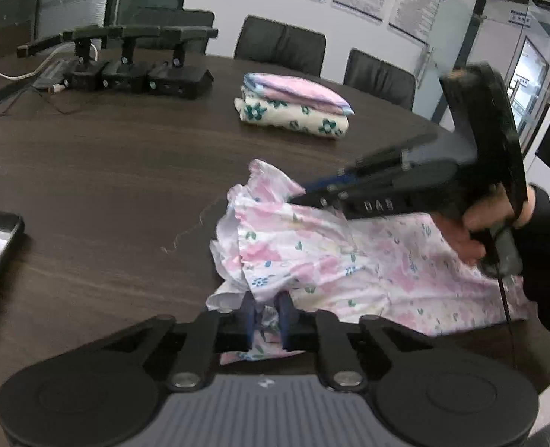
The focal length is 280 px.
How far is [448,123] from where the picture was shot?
3221mm

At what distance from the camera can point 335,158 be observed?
0.400 metres

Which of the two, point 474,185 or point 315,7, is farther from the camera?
point 315,7

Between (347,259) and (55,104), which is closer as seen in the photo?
(347,259)

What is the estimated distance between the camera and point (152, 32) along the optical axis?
1.161 feet

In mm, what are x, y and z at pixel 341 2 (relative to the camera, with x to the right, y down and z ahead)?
(746, -2433, 2325)

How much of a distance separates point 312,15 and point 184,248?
10.588 ft

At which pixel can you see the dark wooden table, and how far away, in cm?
[103,183], 23.3 cm

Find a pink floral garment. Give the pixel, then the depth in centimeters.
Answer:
(326, 261), 17.5 centimeters

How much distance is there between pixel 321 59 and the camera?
1383mm

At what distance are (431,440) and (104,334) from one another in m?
0.166

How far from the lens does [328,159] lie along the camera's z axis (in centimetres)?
39.1

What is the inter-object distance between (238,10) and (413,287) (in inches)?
125.58

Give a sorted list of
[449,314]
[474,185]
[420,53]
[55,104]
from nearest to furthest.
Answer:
[474,185]
[449,314]
[55,104]
[420,53]

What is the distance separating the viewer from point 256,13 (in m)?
2.379

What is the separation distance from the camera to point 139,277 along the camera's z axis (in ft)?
0.566

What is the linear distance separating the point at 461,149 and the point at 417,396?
179 mm

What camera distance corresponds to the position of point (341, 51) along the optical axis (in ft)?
8.897

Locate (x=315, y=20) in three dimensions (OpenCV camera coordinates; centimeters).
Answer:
(45.9, -222.0, 247.0)
